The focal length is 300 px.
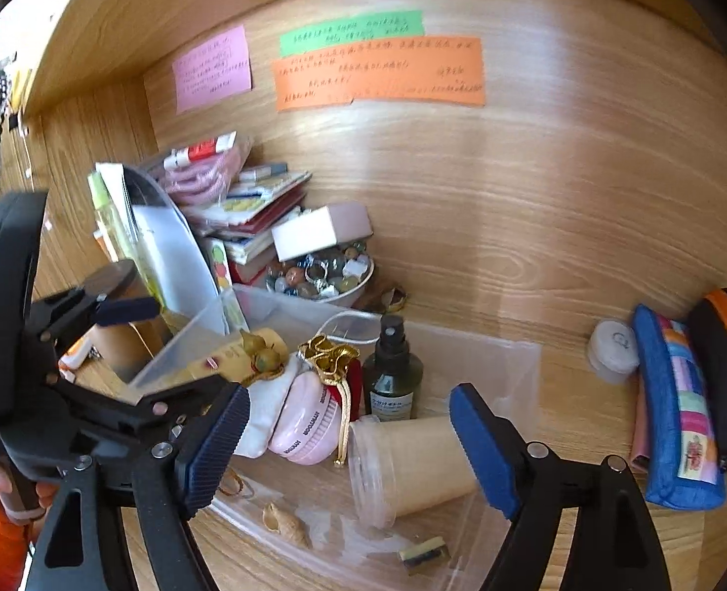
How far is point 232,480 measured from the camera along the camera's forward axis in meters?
0.178

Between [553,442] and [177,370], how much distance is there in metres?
0.307

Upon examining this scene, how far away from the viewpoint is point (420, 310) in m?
0.330

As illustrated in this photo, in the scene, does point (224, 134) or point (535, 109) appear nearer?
point (535, 109)

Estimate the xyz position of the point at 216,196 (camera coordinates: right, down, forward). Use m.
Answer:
(-0.140, -0.096, 0.257)

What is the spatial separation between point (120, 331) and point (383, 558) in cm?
28.1

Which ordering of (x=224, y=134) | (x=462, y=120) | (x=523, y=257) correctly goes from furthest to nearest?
(x=224, y=134)
(x=523, y=257)
(x=462, y=120)

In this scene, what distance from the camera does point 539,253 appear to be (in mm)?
252

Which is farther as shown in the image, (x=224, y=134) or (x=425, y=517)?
(x=224, y=134)

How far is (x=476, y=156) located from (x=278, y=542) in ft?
1.088

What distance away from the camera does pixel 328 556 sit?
139mm

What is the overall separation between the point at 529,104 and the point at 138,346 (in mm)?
404

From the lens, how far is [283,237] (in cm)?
27.9

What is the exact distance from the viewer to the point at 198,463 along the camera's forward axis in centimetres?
6.3

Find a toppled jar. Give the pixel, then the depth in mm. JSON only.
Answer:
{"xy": [412, 463], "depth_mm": 135}

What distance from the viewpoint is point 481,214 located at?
259 millimetres

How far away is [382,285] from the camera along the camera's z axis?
336 mm

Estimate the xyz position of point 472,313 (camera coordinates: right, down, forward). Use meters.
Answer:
(0.118, 0.018, 0.316)
